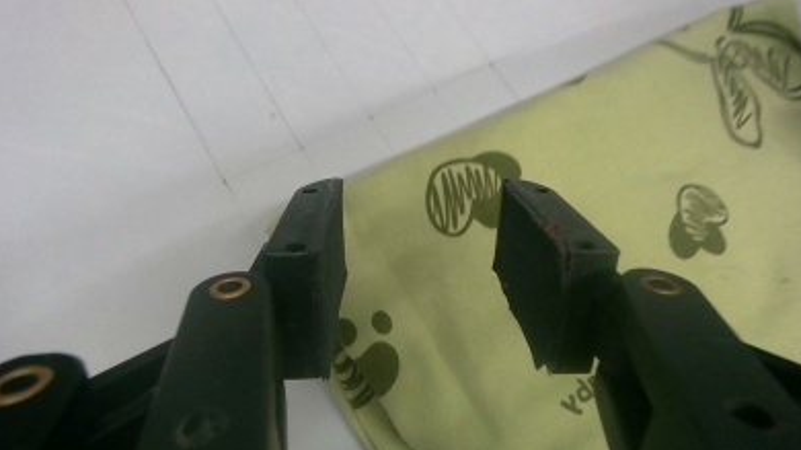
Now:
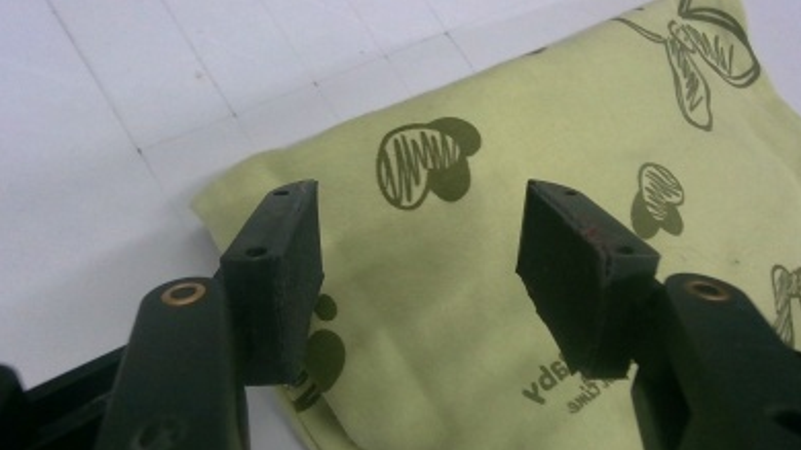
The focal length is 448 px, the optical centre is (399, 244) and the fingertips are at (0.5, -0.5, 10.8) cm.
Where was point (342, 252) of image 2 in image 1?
[395, 273]
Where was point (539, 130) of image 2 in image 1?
[575, 153]
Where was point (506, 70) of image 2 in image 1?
[545, 102]
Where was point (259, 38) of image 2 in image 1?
[323, 79]
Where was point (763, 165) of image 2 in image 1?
out of view
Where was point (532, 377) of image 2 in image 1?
[570, 389]
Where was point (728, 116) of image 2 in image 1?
[780, 130]
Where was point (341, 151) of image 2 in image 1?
[395, 182]
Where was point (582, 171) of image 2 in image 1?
[619, 196]
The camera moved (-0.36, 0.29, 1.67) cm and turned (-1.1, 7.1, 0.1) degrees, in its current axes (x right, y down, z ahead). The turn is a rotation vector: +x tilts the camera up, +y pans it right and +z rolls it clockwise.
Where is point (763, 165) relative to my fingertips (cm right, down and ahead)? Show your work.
Same point in image 1: out of view, so can't triangulate
Estimated depth ≈ 19.2 cm
Right of the camera ≈ 15.8 cm
Down from the camera ≈ -3.5 cm
From the fingertips = (right, down, depth) − fingertips = (15.8, -3.5, 19.2) − (0.5, -0.5, 10.8) = (15.3, -3.0, 8.4) cm
Would the fingertips close on that exact spot? no
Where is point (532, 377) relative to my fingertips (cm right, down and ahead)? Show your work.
Same point in image 1: (570, 389)
Lens distortion: small
Corrected for the turn = (570, 389) rotated by (1.1, -7.1, -0.1) degrees = (508, 374)
Disparity in x = 508 − 532 = -24 px
Pixels from centre = 508 − 399 = 109 px
Depth = (focal length × move right − pixels from centre × move ahead) / disparity = (448 × (-0.36) − 109 × 1.67) / (-24) = (-161.28 − 182.03) / (-24) = -343.31 / (-24) = 14.3 cm
Right of the camera = (x − centre x) × depth / focal length = (532 − 399) × 14.3 / 448 = 4.2 cm
Down from the camera = (y − centre y) × depth / focal length = (377 − 244) × 14.3 / 448 = 4.2 cm
From the fingertips = (right, down, depth) − fingertips = (4.2, 4.2, 14.3) − (0.5, -0.5, 10.8) = (3.7, 4.7, 3.5) cm
Would the fingertips close on that exact spot? no
